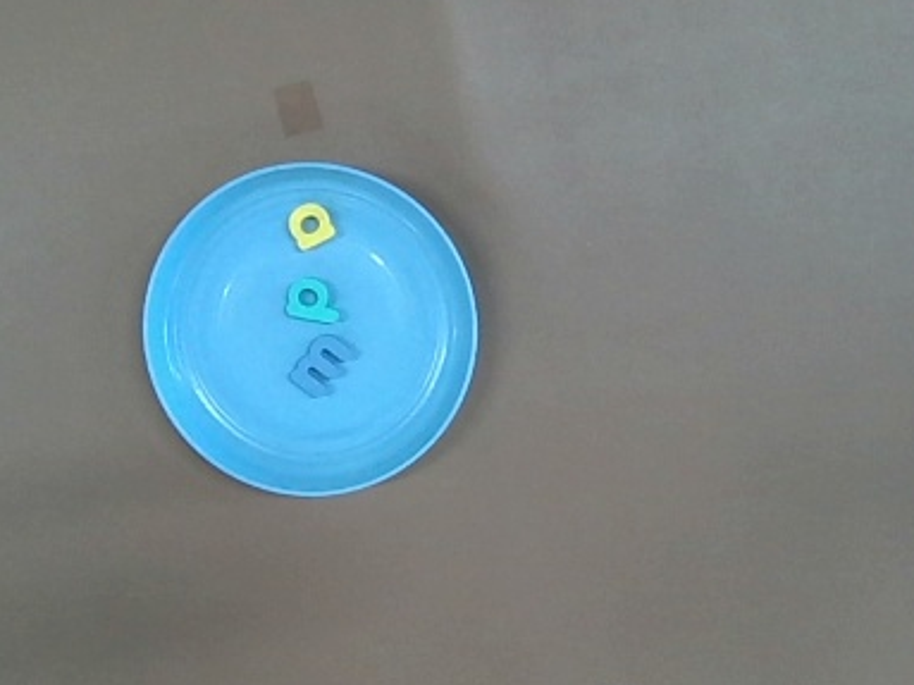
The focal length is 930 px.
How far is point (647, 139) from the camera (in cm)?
55.6
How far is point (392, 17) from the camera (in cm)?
54.8
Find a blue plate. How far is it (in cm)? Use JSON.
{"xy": [311, 352], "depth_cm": 56.3}
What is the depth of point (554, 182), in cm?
55.9
